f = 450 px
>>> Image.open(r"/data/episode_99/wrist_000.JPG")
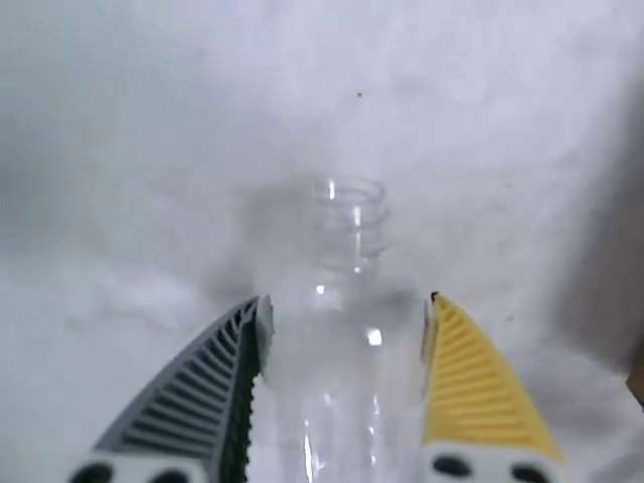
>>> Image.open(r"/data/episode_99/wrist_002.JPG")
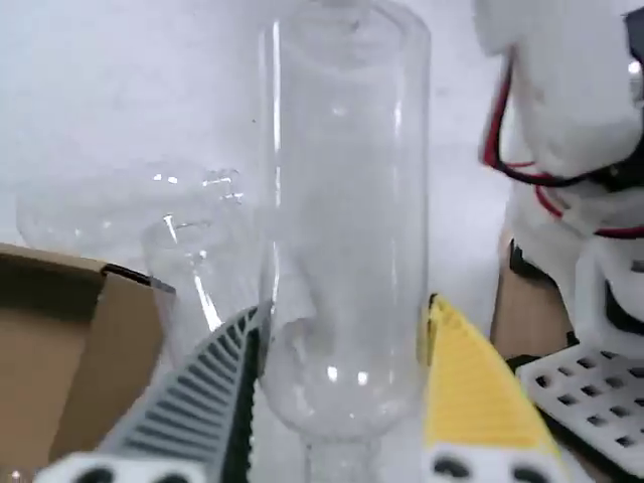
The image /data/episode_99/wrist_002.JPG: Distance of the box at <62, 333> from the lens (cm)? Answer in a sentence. The range from the camera to the box at <62, 333> is 24.5 centimeters.
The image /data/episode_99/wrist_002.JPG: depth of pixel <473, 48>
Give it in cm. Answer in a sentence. Pixel <473, 48> appears at a camera distance of 26.7 centimeters.
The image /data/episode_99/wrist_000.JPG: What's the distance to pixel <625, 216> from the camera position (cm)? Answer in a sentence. The scene depth at pixel <625, 216> is 12.2 centimeters.
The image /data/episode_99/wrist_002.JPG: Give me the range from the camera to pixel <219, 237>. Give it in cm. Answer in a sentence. The camera is separated from pixel <219, 237> by 24.8 centimeters.
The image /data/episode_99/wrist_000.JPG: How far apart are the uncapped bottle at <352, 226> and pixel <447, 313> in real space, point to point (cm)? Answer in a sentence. The real-world distance between the uncapped bottle at <352, 226> and pixel <447, 313> is approximately 3.3 centimeters.
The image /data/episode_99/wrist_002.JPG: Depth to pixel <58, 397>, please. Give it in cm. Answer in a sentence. The z-distance from the camera to pixel <58, 397> is 23.1 centimeters.
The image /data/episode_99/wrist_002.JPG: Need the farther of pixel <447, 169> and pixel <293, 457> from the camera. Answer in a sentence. Between pixel <447, 169> and pixel <293, 457>, the greater distance from the camera belongs to pixel <447, 169>.
